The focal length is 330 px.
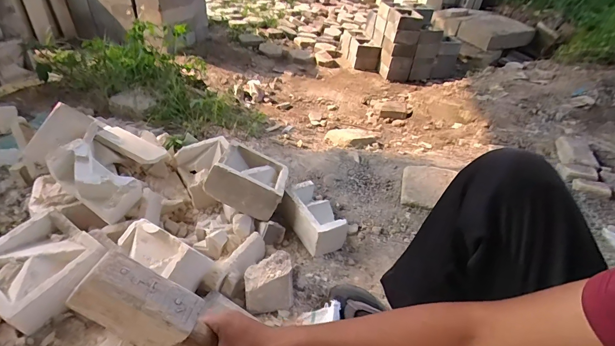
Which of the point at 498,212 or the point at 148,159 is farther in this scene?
the point at 148,159

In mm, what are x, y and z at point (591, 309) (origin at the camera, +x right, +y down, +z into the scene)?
(228, 109, 266)

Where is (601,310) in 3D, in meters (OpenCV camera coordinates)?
(0.231, 0.108, 0.260)

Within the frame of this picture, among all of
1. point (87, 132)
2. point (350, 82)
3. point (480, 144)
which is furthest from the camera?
point (350, 82)

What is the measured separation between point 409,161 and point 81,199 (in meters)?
1.09

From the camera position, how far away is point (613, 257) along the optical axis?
3.159ft

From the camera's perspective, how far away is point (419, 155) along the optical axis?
4.543 ft

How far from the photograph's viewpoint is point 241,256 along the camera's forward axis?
0.79 m

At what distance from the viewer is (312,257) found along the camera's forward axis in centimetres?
90.5

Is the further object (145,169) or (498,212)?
(145,169)

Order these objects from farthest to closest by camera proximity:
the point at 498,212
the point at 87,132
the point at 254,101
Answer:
the point at 254,101
the point at 87,132
the point at 498,212

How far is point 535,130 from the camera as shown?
161.0 centimetres

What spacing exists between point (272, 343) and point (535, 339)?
0.29m

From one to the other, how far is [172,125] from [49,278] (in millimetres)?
801

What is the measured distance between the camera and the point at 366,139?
1.65m

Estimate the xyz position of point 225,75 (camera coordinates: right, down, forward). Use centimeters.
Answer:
(-56.7, -67.6, 228.4)

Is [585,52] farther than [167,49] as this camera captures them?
Yes

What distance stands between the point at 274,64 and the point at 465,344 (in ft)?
8.36

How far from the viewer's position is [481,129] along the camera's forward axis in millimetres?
1630

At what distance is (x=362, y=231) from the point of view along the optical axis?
0.96 meters

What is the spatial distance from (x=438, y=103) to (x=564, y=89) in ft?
2.44

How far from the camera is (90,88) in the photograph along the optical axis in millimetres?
1524

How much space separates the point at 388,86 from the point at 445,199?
7.816 feet
